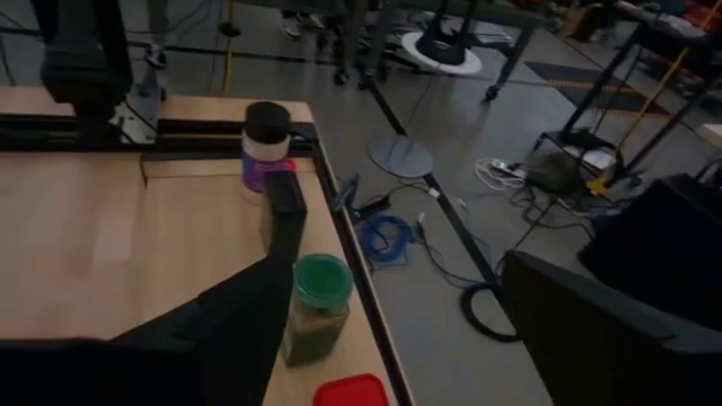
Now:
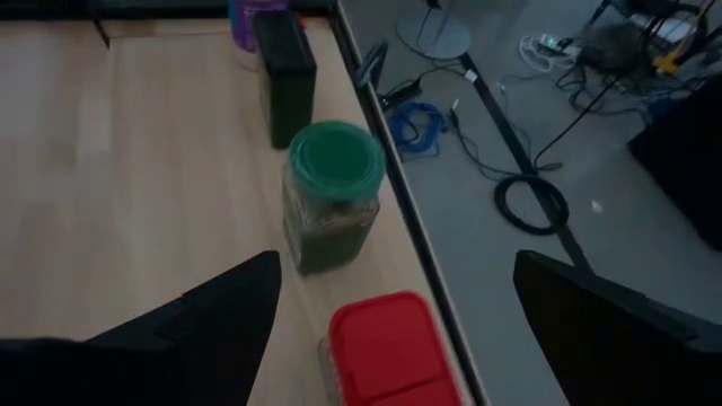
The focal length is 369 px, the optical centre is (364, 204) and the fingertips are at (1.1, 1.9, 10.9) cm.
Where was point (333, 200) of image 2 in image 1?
[318, 307]
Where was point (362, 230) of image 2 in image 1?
[337, 330]
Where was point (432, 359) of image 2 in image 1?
out of view
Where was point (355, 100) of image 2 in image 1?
[333, 228]
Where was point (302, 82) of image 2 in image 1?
[297, 222]
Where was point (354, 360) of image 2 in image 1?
out of view
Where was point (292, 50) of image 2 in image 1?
[291, 200]
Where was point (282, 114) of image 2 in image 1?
[280, 242]
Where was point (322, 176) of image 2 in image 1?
[312, 291]
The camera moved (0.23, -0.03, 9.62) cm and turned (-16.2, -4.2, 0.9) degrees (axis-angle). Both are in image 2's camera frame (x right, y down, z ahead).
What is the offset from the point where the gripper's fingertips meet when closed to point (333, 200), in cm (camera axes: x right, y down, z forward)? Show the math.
In image 1: (318, 307)
Lens distortion: small, but the point shifts too little to triangulate reliably
Estimated depth: about 16.1 cm
Right of the camera = (x - centre x) * depth / focal length = (333 - 364) * 16.1 / 369 = -1.4 cm
Down from the camera = (y - centre y) * depth / focal length = (200 - 204) * 16.1 / 369 = -0.2 cm
Offset = (right, down, depth) - fingertips = (-1.4, -0.2, 16.1) - (1.1, 1.9, 10.9) = (-2.5, -2.1, 5.2) cm
Would the fingertips close on that exact spot? no
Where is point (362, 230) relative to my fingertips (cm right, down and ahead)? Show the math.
In image 1: (337, 330)
Lens distortion: small
Corrected for the turn = (337, 330) rotated by (16.2, 4.2, -0.9) degrees = (366, 221)
Shift in y = 221 - 230 = -9 px, too small to triangulate
Estimated depth: about 20.1 cm
Right of the camera = (x - centre x) * depth / focal length = (362 - 364) * 20.1 / 369 = -0.1 cm
Down from the camera = (y - centre y) * depth / focal length = (230 - 204) * 20.1 / 369 = 1.4 cm
Offset = (right, down, depth) - fingertips = (-0.1, 1.4, 20.1) - (1.1, 1.9, 10.9) = (-1.2, -0.5, 9.2) cm
Would the fingertips close on that exact spot? no
